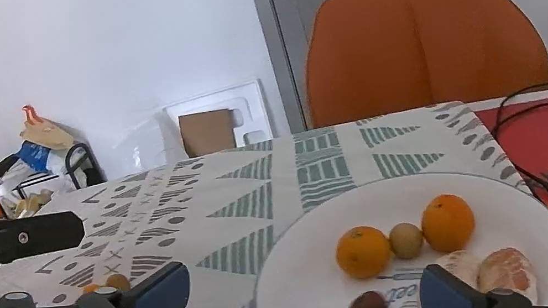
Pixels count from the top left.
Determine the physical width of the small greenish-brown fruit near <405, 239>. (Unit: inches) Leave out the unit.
1.0
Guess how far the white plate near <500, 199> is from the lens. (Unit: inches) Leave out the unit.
11.1
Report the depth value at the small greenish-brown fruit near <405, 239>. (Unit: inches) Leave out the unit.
11.3
